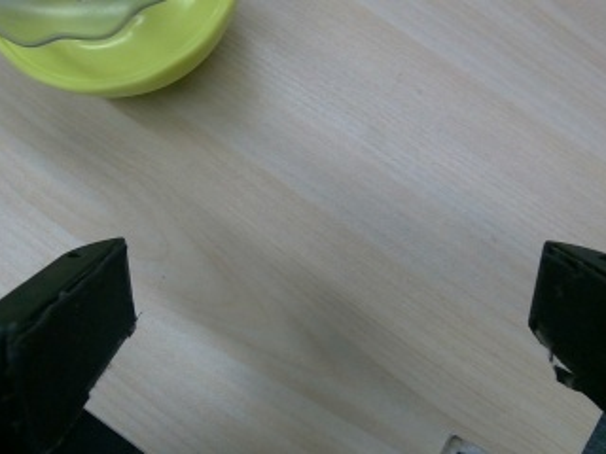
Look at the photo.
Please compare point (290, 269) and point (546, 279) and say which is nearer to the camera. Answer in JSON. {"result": "point (546, 279)"}
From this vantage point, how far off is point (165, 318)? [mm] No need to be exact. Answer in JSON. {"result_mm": 151}
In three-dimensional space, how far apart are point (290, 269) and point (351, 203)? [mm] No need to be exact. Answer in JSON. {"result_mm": 34}
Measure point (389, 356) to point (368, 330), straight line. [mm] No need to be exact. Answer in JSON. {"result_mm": 12}
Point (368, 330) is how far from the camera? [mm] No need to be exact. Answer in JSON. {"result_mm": 153}
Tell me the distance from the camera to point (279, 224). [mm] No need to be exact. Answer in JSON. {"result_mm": 157}
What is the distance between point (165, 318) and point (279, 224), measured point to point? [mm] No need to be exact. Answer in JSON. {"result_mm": 55}
